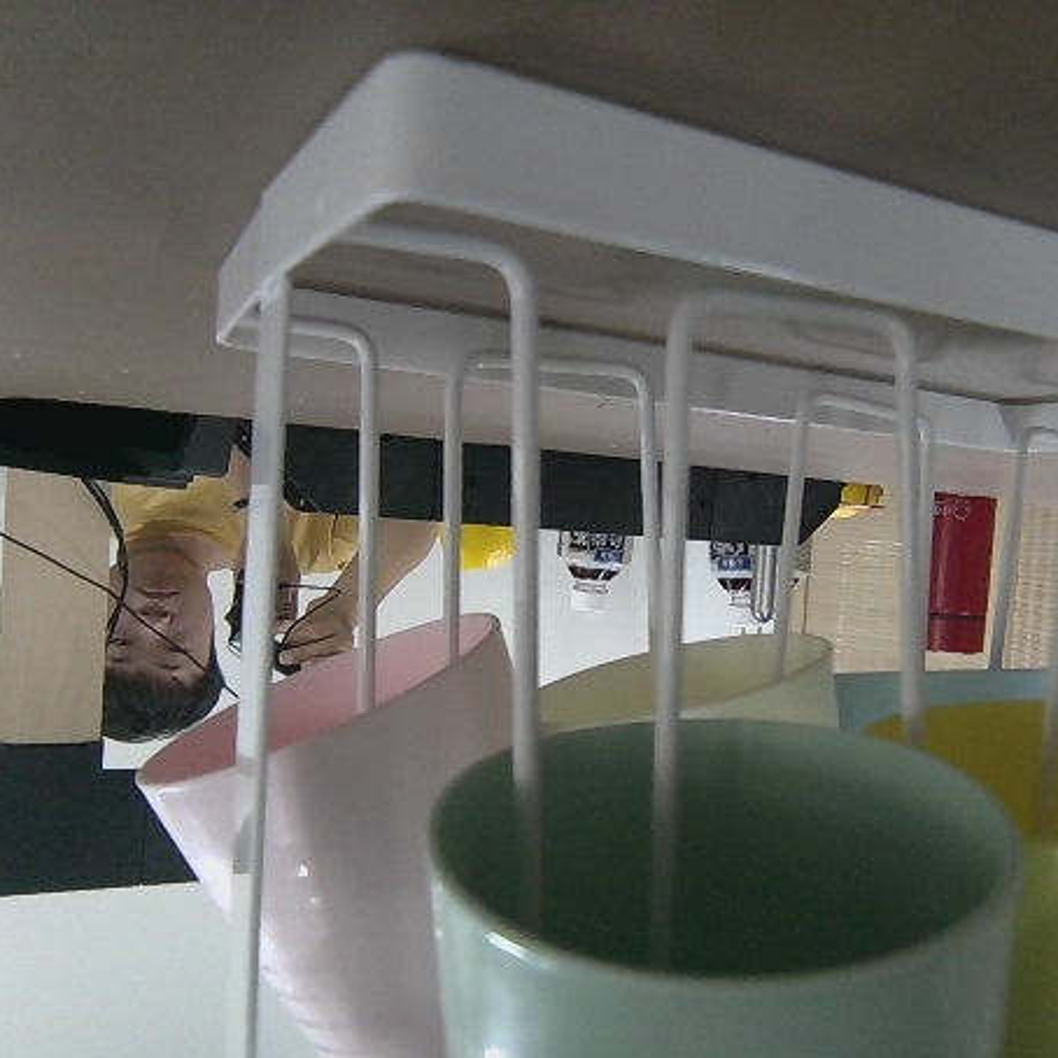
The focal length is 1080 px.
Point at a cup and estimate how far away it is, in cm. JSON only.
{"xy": [847, 872], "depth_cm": 15.6}
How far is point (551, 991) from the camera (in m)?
0.103
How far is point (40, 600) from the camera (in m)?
1.059
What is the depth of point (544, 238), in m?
0.171
